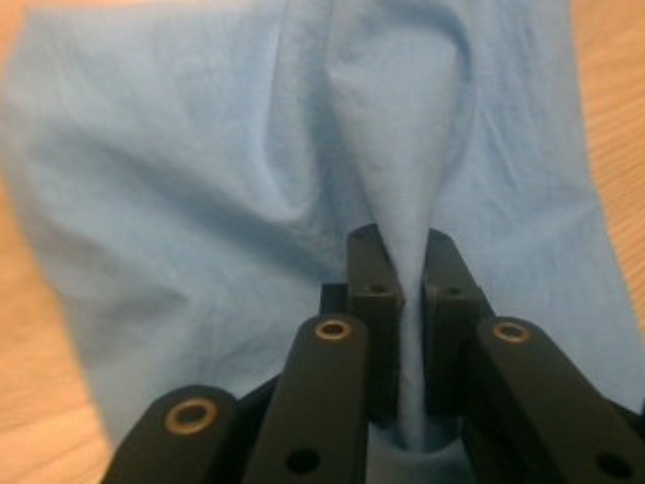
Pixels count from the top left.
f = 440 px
Say which is more distant from the camera: pixel (420, 27) or the cloth @ (404, 182).
Pixel (420, 27).
Depth of pixel (482, 146) from the viewer, in m?
Approximately 0.139 metres.
Estimate the camera's range to pixel (271, 341). (Unit: m)
Approximately 0.107 metres.
What distance is pixel (597, 321) from the camera at, in m?
Approximately 0.113 metres.
In terms of distance from the camera, does pixel (99, 267) exceed pixel (482, 119)? Reply YES or NO.
NO.
What's the as-the-crow-flies distance from pixel (420, 27) to the cloth @ (404, 182), in m?
Approximately 0.073 metres.
depth from camera for pixel (498, 247)
(Unit: m)
Approximately 0.124 metres.
